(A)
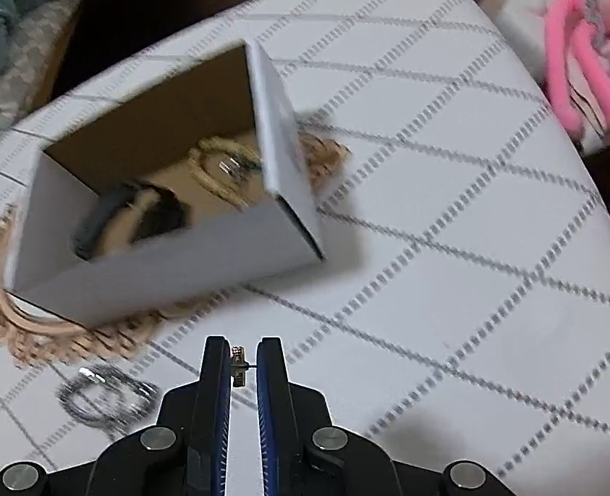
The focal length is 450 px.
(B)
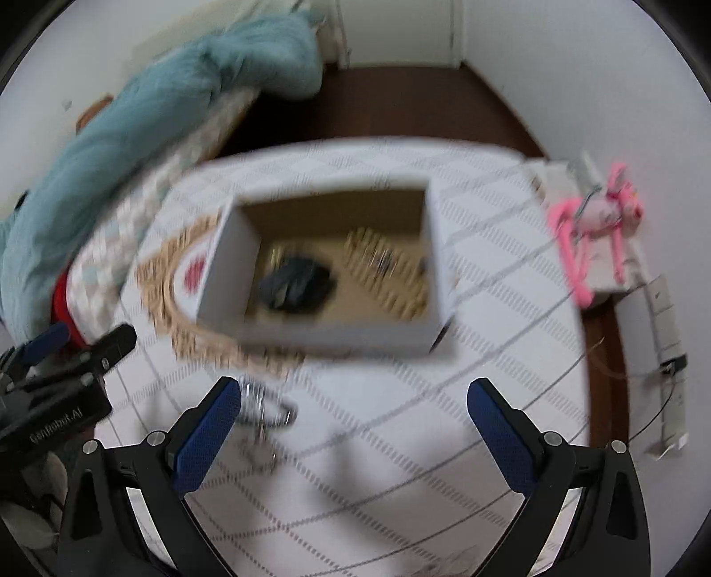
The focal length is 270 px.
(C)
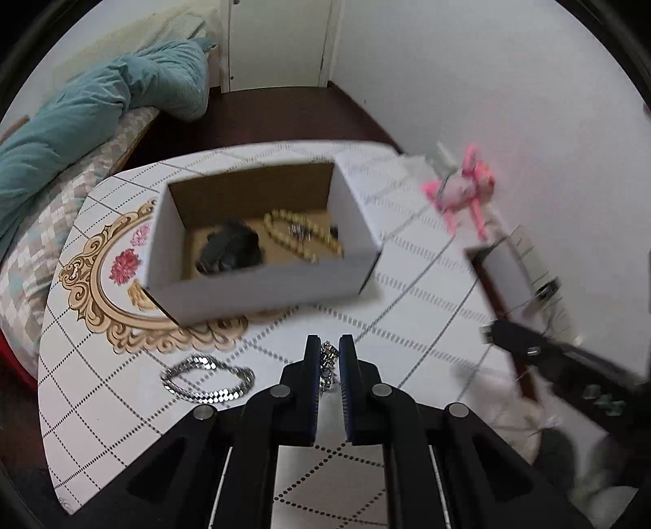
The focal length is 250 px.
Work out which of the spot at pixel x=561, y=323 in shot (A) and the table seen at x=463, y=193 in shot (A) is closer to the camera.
spot at pixel x=561, y=323 in shot (A)
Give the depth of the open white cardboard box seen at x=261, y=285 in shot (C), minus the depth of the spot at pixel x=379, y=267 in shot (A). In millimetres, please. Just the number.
-59
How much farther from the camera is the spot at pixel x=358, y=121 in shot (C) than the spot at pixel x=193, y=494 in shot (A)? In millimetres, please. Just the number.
1364
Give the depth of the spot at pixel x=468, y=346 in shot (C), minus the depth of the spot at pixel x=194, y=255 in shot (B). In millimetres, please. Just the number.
-73
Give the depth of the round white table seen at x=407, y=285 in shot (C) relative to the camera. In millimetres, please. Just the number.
256
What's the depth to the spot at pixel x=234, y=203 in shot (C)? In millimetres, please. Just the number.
245
